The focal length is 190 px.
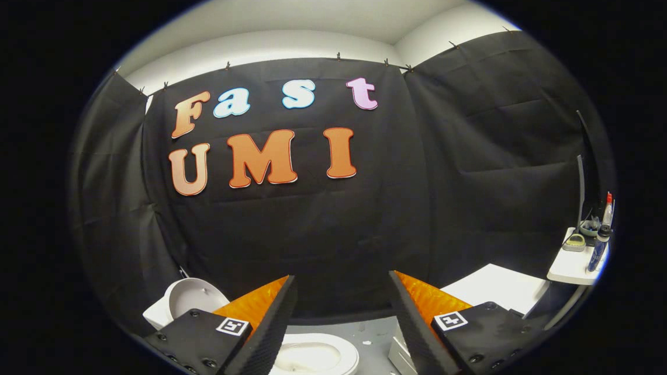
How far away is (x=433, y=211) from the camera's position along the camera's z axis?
1.141 metres

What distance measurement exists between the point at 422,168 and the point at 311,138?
29.58 inches

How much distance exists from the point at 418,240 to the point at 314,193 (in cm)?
75.8

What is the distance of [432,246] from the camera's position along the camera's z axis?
1136 mm

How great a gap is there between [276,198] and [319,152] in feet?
1.224

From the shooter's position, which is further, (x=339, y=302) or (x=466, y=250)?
(x=339, y=302)

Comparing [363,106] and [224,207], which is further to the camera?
[363,106]

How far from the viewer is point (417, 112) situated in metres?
1.231

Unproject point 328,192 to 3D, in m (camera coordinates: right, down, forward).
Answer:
(-0.029, 0.031, 1.051)

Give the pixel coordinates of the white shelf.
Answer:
[569,269]

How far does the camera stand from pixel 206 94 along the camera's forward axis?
0.937 meters

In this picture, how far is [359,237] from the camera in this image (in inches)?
42.13

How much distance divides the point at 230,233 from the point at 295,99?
39.02 inches

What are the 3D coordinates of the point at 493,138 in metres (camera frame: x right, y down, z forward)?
(0.917, -0.353, 0.787)

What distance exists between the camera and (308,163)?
1.037 m

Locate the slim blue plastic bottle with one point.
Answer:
[598, 249]

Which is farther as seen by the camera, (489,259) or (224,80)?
(224,80)

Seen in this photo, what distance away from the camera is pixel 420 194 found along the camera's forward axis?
1.158 meters

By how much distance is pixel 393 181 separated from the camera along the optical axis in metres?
1.139
